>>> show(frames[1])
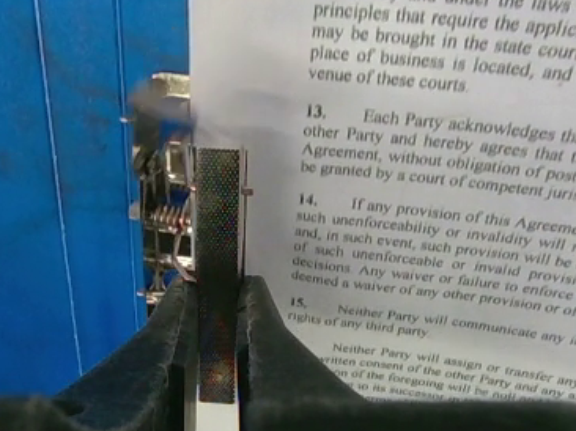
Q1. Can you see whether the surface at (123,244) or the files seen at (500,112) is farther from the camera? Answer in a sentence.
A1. Comparing the files seen at (500,112) and the surface at (123,244), the more distant object is the surface at (123,244).

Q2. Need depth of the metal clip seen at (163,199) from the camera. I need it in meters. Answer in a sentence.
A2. From where the picture was taken, the metal clip seen at (163,199) is about 0.150 m away.

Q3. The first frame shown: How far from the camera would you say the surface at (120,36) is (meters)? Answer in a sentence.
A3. The depth at the surface at (120,36) is 0.136 m.

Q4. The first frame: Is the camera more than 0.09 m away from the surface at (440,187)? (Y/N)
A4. Y

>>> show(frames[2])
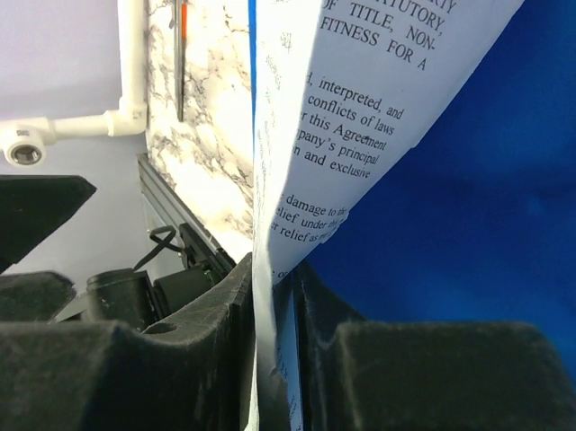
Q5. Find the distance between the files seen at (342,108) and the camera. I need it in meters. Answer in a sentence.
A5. Along the camera's viewing axis, the files seen at (342,108) are 0.088 m out.

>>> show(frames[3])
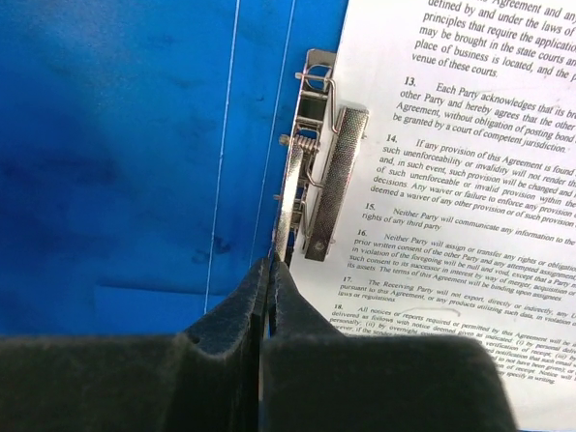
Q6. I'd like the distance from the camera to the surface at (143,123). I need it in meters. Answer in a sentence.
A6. The estimated depth of the surface at (143,123) from the camera is 0.145 m.

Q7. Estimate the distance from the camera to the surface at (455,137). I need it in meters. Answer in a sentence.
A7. The surface at (455,137) appears at a camera distance of 0.152 m.

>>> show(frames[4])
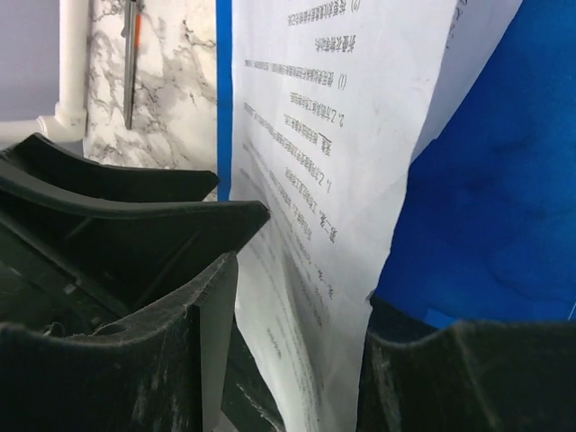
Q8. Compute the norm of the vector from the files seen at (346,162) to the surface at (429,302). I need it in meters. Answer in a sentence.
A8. The vector from the files seen at (346,162) to the surface at (429,302) has a length of 0.113 m.

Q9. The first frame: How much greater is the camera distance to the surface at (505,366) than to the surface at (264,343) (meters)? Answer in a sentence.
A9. With the surface at (264,343) set to zero depth, the surface at (505,366) sits at 0.064 m.

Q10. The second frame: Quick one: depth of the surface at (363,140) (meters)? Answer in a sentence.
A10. The camera is separated from the surface at (363,140) by 0.093 m.

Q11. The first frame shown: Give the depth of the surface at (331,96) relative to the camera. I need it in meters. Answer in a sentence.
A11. Judging by eye, the surface at (331,96) is 0.134 m from the camera.

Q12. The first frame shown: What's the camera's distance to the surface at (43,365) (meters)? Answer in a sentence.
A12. The estimated depth of the surface at (43,365) from the camera is 0.190 m.

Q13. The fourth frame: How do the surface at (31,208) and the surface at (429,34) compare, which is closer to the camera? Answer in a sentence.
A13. From the camera's viewpoint, the closer of the surface at (31,208) and the surface at (429,34) is the surface at (429,34).

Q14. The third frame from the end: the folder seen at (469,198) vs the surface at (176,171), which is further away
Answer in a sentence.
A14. Out of the folder seen at (469,198) and the surface at (176,171), the one further from the camera is the surface at (176,171).

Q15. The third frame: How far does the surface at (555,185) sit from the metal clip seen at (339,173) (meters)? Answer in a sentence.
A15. The actual distance between the metal clip seen at (339,173) and the surface at (555,185) is close to 0.096 m.

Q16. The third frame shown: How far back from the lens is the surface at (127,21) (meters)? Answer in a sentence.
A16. Looking through the camera, the surface at (127,21) is about 0.129 m away.

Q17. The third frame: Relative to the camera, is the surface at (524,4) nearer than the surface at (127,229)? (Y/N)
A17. Y

